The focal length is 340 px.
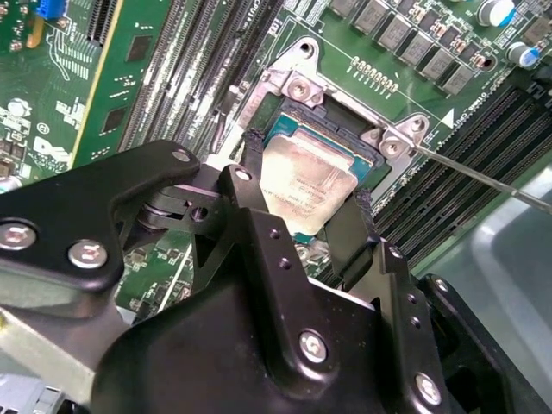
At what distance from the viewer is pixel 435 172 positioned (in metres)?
0.152

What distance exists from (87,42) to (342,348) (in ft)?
0.458

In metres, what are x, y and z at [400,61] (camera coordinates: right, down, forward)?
(0.048, -0.055, 0.130)

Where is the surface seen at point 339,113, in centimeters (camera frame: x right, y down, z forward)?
(2.7, -3.8, 14.2)

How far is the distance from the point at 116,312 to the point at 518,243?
0.165 meters

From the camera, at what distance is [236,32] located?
0.125 meters

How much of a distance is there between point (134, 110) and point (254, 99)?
5.0 cm

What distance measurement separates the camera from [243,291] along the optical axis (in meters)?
0.074

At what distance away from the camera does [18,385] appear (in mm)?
214

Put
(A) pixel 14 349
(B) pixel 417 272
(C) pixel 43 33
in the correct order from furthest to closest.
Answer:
(B) pixel 417 272
(C) pixel 43 33
(A) pixel 14 349

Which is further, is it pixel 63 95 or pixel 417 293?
pixel 63 95

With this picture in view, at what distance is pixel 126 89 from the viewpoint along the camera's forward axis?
0.125 metres

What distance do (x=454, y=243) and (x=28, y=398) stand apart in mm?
269

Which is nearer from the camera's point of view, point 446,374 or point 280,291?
point 280,291

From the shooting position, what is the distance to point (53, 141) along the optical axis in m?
0.155

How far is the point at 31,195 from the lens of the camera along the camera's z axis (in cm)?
6.6

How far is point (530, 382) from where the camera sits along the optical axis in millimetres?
123

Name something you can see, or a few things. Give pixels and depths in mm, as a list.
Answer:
- small flat square cpu (302, 167): 143 mm
